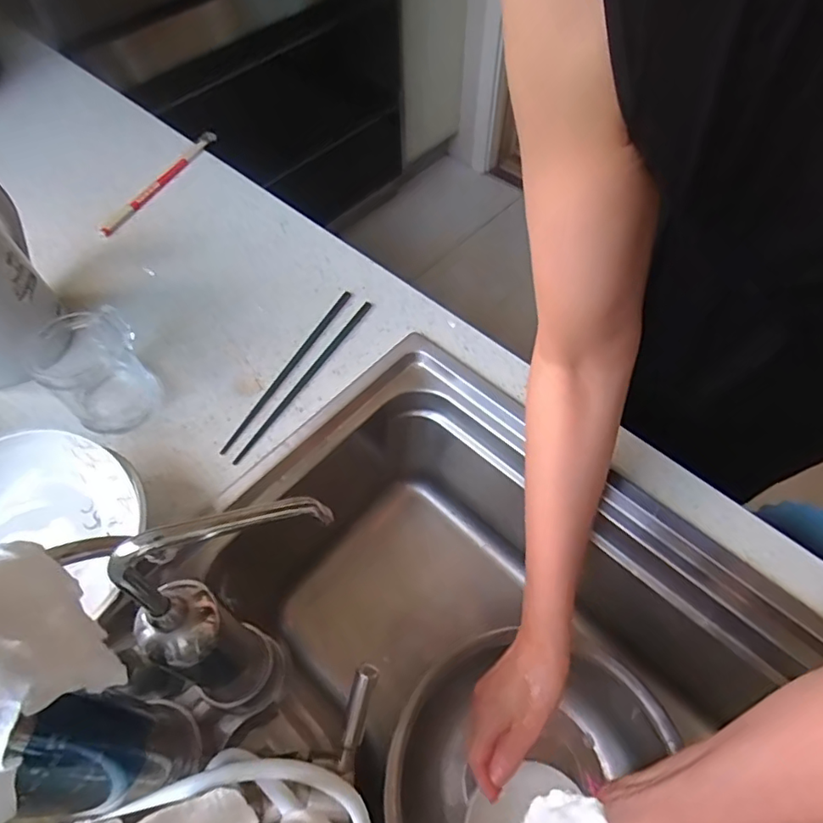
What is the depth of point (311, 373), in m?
0.578
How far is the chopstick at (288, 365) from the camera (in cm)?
58.7
